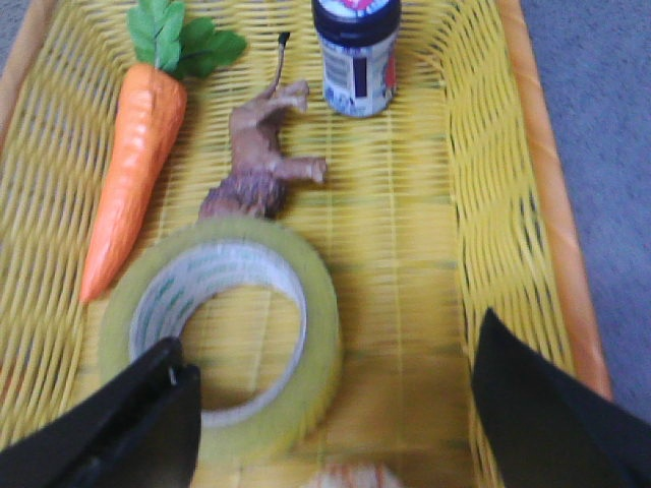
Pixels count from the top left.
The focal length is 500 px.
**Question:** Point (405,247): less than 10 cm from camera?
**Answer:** no

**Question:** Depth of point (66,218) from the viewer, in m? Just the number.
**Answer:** 0.289

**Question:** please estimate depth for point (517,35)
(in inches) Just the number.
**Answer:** 10.8

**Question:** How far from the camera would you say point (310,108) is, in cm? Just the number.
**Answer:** 33.5

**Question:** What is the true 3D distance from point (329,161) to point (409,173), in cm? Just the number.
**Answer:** 5.2

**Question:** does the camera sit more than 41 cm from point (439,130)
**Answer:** no

